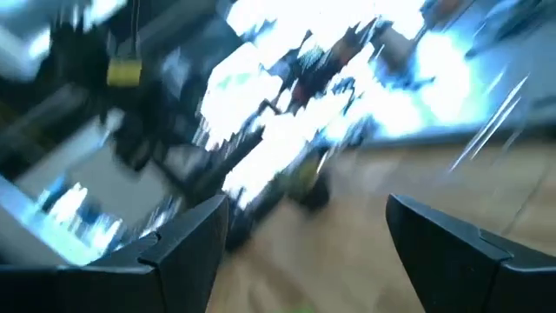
I want to know how far the point at (225, 274) is from the camera. Measure in metres. Roughly 0.663 m.
Camera-to-point at (175, 252) range in metres? Roughly 0.064 m.
Determine whether the point at (210, 169) or the point at (397, 159) is closer to the camera. The point at (397, 159).
